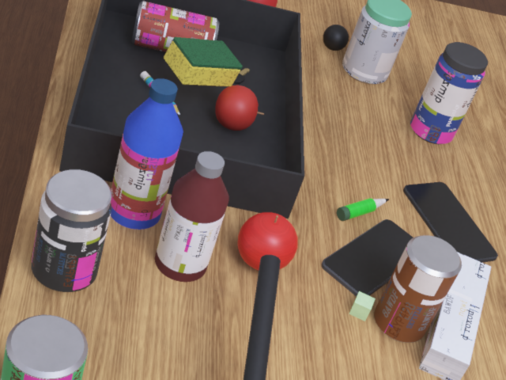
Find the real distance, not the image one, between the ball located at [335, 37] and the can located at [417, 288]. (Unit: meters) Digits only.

0.61

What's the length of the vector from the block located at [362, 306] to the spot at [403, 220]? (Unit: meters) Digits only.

0.21

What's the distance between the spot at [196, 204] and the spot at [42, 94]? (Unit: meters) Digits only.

1.38

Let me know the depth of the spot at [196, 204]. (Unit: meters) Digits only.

1.08

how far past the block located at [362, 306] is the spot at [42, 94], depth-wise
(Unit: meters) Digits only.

1.19

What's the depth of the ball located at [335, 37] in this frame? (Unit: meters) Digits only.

1.60

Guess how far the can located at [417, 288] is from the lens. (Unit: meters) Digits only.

1.11

